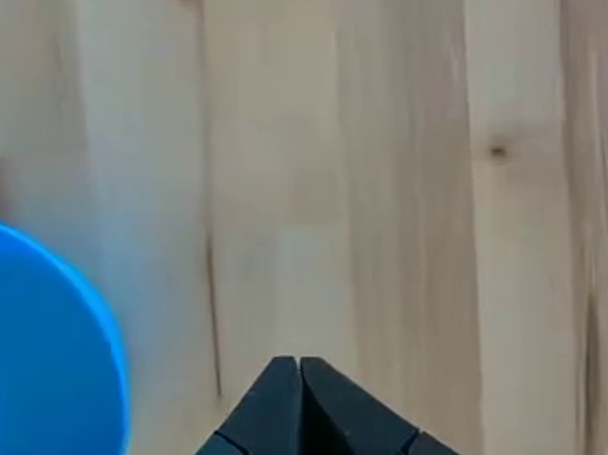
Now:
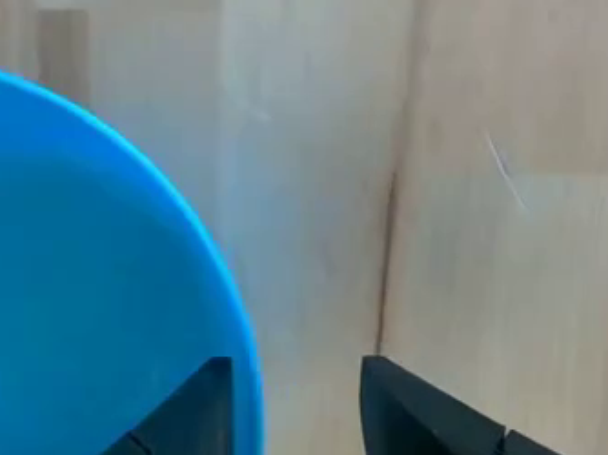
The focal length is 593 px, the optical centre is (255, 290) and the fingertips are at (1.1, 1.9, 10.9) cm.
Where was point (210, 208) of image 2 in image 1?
[97, 272]
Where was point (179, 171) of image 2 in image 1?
[75, 249]
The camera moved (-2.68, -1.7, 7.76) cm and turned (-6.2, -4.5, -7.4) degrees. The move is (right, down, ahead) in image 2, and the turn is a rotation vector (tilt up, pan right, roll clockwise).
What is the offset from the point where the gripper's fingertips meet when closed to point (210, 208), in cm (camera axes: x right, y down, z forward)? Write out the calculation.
Same point in image 1: (97, 272)
Lens distortion: small
With the camera's turn undone = (97, 272) rotated by (6.2, 4.5, 7.4) degrees = (152, 191)
Disparity in x = 152 - 210 = -58 px
Pixels from centre = 152 - 255 = -103 px
Depth = (focal length × move right - pixels from centre × move ahead) / disparity = (593 × (-2.68) - (-103) × 7.76) / (-58) = (-1589.24 - (-799.28)) / (-58) = -789.96 / (-58) = 13.6 cm
Right of the camera = (x - centre x) × depth / focal length = (210 - 255) × 13.6 / 593 = -1.0 cm
Down from the camera = (y - centre y) × depth / focal length = (208 - 290) × 13.6 / 593 = -1.9 cm
Offset = (right, down, depth) - fingertips = (-1.0, -1.9, 13.6) - (1.1, 1.9, 10.9) = (-2.1, -3.8, 2.7) cm
Would the fingertips close on that exact spot? no
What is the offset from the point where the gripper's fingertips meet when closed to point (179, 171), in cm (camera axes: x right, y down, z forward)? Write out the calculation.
Same point in image 1: (75, 249)
Lens distortion: small
With the camera's turn undone = (75, 249) rotated by (6.2, 4.5, 7.4) degrees = (133, 166)
Disparity in x = 133 - 179 = -46 px
Pixels from centre = 133 - 255 = -122 px
Depth = (focal length × move right - pixels from centre × move ahead) / disparity = (593 × (-2.68) - (-122) × 7.76) / (-46) = (-1589.24 - (-946.72)) / (-46) = -642.52 / (-46) = 14.0 cm
Right of the camera = (x - centre x) × depth / focal length = (179 - 255) × 14.0 / 593 = -1.8 cm
Down from the camera = (y - centre y) × depth / focal length = (171 - 290) × 14.0 / 593 = -2.8 cm
Offset = (right, down, depth) - fingertips = (-1.8, -2.8, 14.0) - (1.1, 1.9, 10.9) = (-2.9, -4.7, 3.1) cm
Would the fingertips close on that exact spot? no
